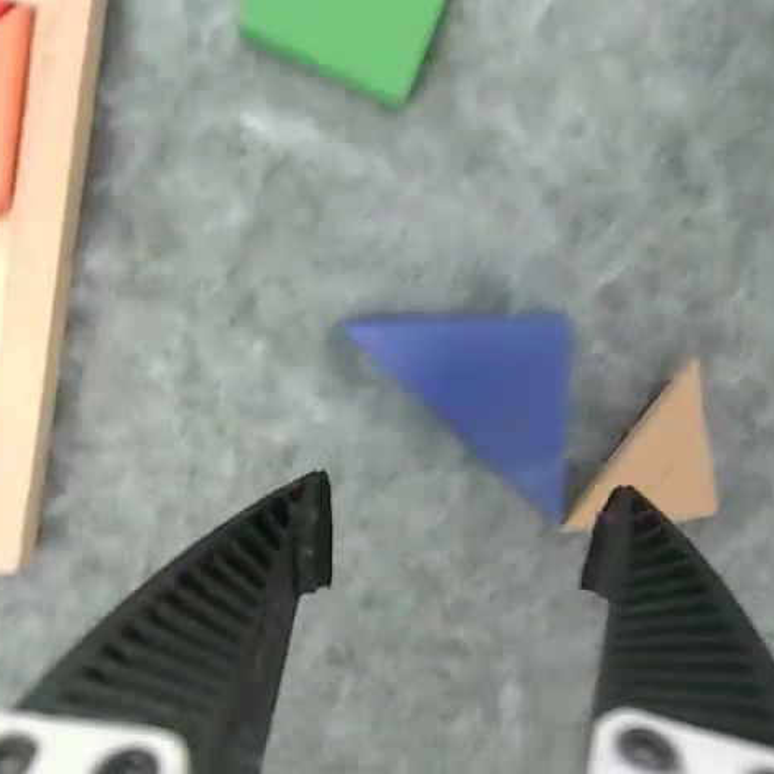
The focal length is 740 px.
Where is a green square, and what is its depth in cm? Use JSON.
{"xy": [349, 32], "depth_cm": 14.1}
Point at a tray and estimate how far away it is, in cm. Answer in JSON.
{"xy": [45, 316], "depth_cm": 14.6}
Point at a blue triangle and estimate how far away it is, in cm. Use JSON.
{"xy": [479, 388], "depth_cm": 16.0}
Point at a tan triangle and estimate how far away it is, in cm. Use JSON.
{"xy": [661, 452], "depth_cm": 16.8}
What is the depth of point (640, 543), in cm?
10.9
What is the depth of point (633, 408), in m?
0.173
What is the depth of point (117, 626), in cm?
8.9
